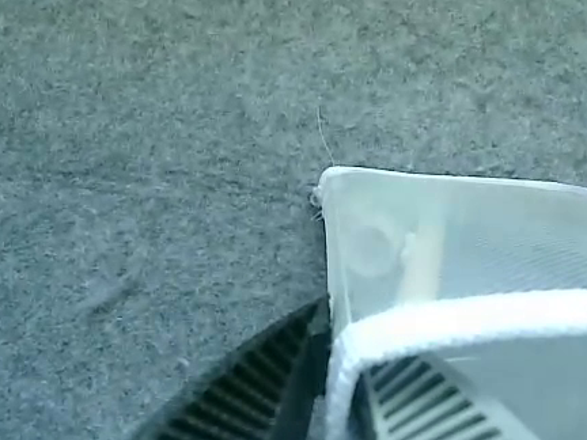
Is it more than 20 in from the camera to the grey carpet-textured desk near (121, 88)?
No
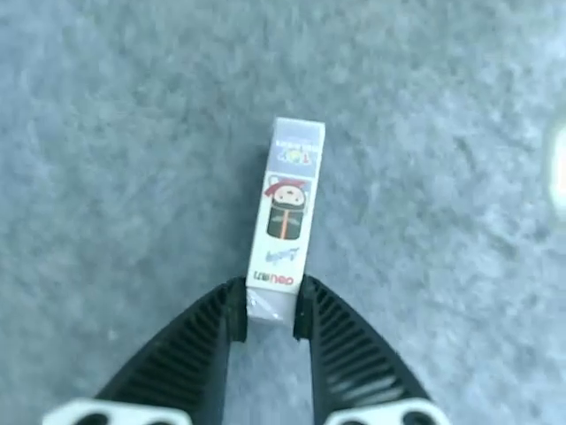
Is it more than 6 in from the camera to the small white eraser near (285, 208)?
No
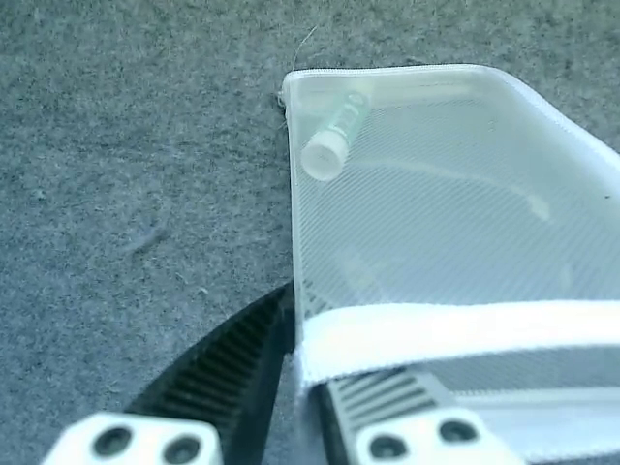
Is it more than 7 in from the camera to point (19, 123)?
Yes
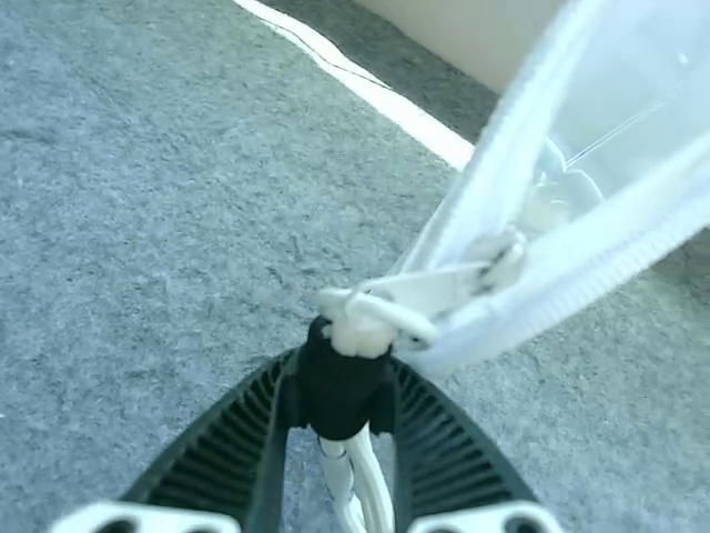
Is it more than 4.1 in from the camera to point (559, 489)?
Yes
